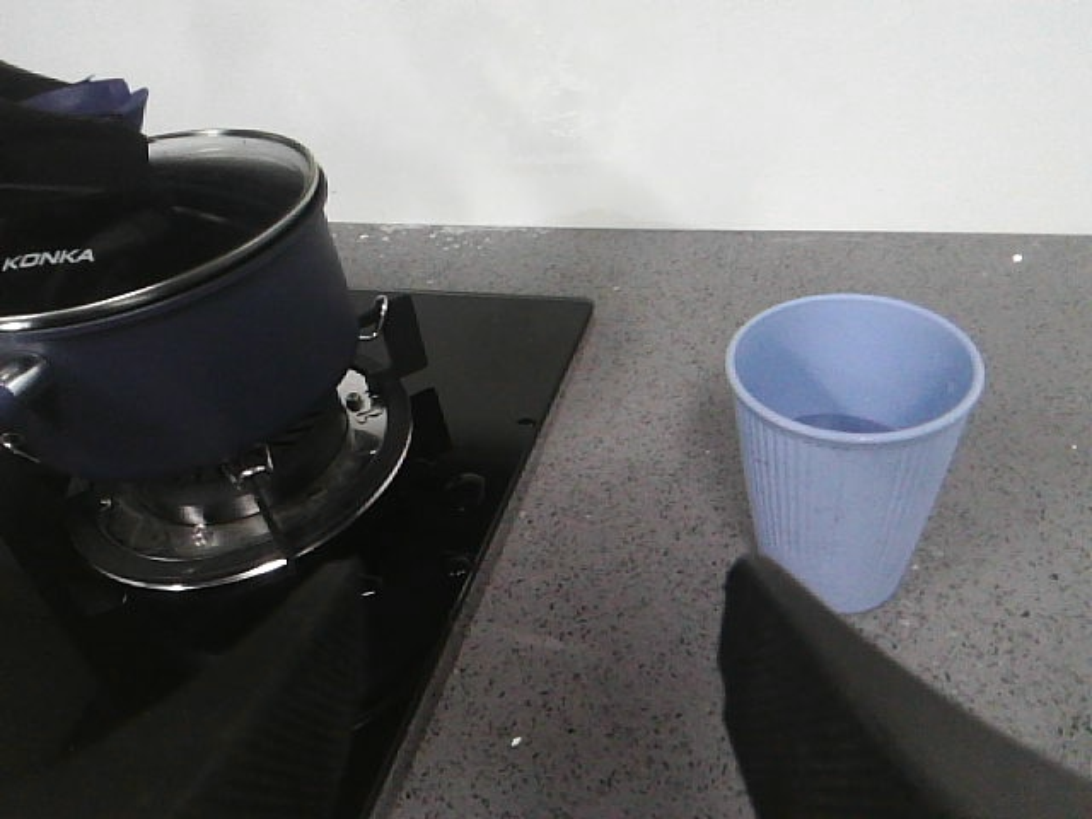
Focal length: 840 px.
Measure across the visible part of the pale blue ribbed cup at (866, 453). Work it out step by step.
Real size ≈ 7.8 cm
Endpoints: (733, 397), (942, 485)
Size in pixels = √((942 - 733)² + (485 - 397)²) = 227 px
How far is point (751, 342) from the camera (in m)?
0.32
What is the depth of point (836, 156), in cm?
53.3
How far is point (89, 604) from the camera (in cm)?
37.8
